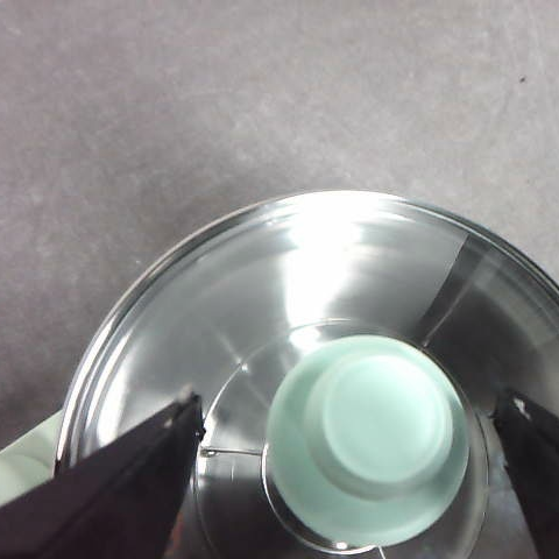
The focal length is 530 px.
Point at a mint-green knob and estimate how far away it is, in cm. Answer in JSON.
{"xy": [370, 430], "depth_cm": 10.8}
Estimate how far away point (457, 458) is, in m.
0.12
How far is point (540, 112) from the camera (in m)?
0.39
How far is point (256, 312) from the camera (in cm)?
17.9
